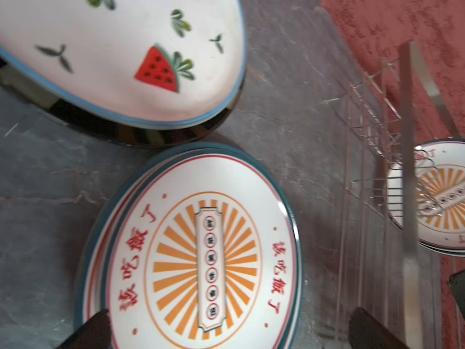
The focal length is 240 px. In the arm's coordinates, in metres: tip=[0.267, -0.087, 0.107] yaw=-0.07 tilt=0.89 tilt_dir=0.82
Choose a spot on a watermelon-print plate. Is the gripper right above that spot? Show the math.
Watermelon-print plate: at (128, 41)
Going straight down, the gripper lands at: (147, 287)
Gap right in the image ≈ -0.026 m
Gap up in the image ≈ 0.152 m
Image right, in the arm's axes = (cos(yaw), sin(yaw)) = (cos(-0.07), sin(-0.07)) = (0.998, -0.070)
Image up, in the arm's axes = (-sin(yaw), cos(yaw)) = (0.070, 0.998)
Move = gap right * image right + gap up * image up = -0.026 * (0.998, -0.070) + 0.152 * (0.070, 0.998) = (-0.015, 0.154) m
Goal = tip + move = (0.267, -0.087) + (-0.015, 0.154) = (0.252, 0.067) m
Length of the move = sqrt((-0.015)^2 + 0.154^2) = 0.155 m
Lined up (within 0.02 m)? 0.155 >= 0.02, so no
